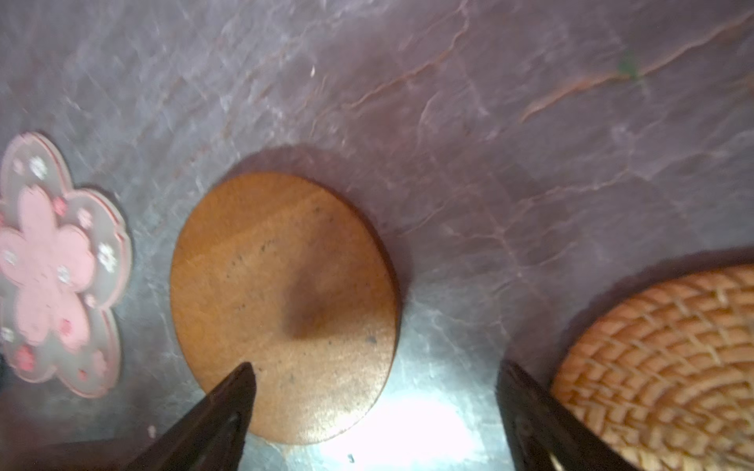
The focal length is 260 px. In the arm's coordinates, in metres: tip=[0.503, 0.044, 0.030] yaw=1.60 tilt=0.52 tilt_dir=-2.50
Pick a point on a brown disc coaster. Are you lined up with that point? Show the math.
Brown disc coaster: at (284, 298)
Where the gripper would land: (377, 374)
Offset right in the image ≈ -0.039 m
Offset up in the image ≈ 0.024 m
Image right, in the arm's axes = (cos(yaw), sin(yaw)) = (cos(1.60), sin(1.60)) = (-0.029, 1.000)
Image up, in the arm's axes = (-sin(yaw), cos(yaw)) = (-1.000, -0.029)
Move = offset right · image right + offset up · image up = -0.039 · (-0.029, 1.000) + 0.024 · (-1.000, -0.029) = (-0.023, -0.040) m
Goal = tip + move = (0.503, 0.044) + (-0.023, -0.040) = (0.480, 0.004) m
Distance to move = √((-0.023)² + (-0.040)²) = 0.046 m
Lined up (within 0.02 m)? 0.046 ≥ 0.02, so no
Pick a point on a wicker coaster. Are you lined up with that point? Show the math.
Wicker coaster: at (656, 376)
Where the gripper would land: (377, 374)
Offset right in the image ≈ 0.085 m
Offset up in the image ≈ 0.011 m
Image right, in the arm's axes = (cos(yaw), sin(yaw)) = (cos(1.60), sin(1.60)) = (-0.029, 1.000)
Image up, in the arm's axes = (-sin(yaw), cos(yaw)) = (-1.000, -0.029)
Move = offset right · image right + offset up · image up = 0.085 · (-0.029, 1.000) + 0.011 · (-1.000, -0.029) = (-0.013, 0.085) m
Goal = tip + move = (0.503, 0.044) + (-0.013, 0.085) = (0.490, 0.129) m
Distance to move = √((-0.013)² + 0.085²) = 0.086 m
Lined up (within 0.02 m)? 0.086 ≥ 0.02, so no
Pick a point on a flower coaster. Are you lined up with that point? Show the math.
Flower coaster: at (64, 238)
Where the gripper would land: (377, 374)
Offset right in the image ≈ -0.197 m
Offset up in the image ≈ 0.043 m
Image right, in the arm's axes = (cos(yaw), sin(yaw)) = (cos(1.60), sin(1.60)) = (-0.029, 1.000)
Image up, in the arm's axes = (-sin(yaw), cos(yaw)) = (-1.000, -0.029)
Move = offset right · image right + offset up · image up = -0.197 · (-0.029, 1.000) + 0.043 · (-1.000, -0.029) = (-0.037, -0.198) m
Goal = tip + move = (0.503, 0.044) + (-0.037, -0.198) = (0.466, -0.154) m
Distance to move = √((-0.037)² + (-0.198)²) = 0.201 m
Lined up (within 0.02 m)? 0.201 ≥ 0.02, so no
